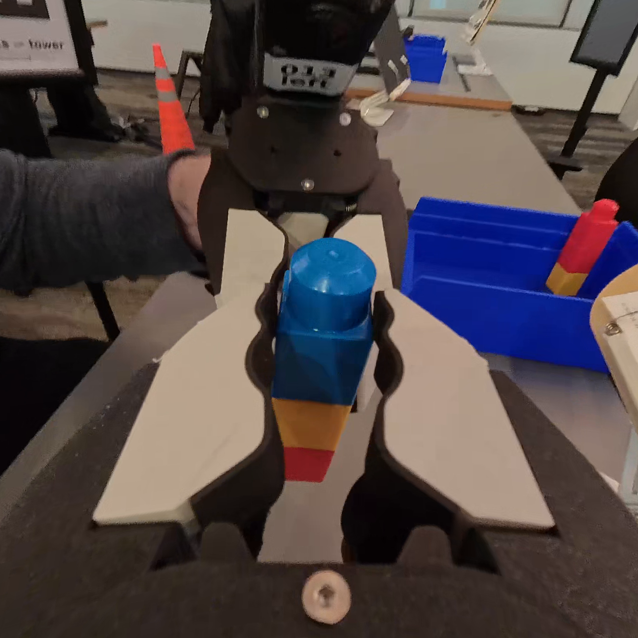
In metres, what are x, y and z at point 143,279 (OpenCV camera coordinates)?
(-0.786, -0.179, 1.790)

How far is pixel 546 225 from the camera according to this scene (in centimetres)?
55.3

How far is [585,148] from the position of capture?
362.4cm

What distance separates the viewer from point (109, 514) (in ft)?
0.202

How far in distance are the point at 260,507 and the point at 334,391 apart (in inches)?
2.87

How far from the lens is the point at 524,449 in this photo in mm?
72

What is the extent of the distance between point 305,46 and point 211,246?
86 mm

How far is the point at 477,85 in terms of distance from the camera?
1816mm

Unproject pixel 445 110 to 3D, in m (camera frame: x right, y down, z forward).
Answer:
(0.512, -0.837, 1.587)

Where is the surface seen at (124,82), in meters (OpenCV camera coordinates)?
(-2.169, -2.651, 4.477)

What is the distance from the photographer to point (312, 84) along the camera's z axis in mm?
181

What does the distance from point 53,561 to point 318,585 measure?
38mm

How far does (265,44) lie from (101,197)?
0.229 meters

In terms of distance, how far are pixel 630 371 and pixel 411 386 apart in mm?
197

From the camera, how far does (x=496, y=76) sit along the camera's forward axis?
4.373 m

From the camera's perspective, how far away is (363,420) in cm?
39.5

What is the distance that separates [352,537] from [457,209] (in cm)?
45.7

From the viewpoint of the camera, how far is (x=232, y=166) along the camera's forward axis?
185 millimetres
